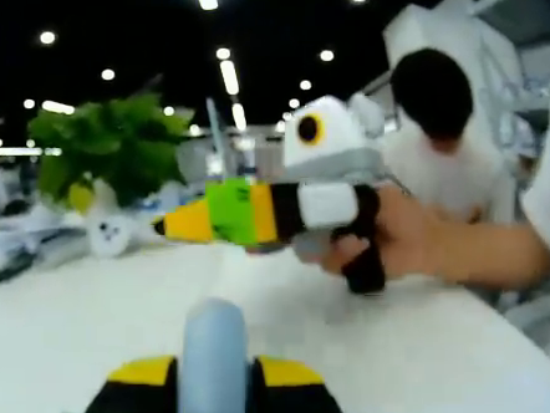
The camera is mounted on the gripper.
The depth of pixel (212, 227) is 105 millimeters.
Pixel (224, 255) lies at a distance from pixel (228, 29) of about 3613 millimeters.
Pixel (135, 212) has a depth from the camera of 378 millimeters.
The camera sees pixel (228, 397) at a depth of 61 millimeters.
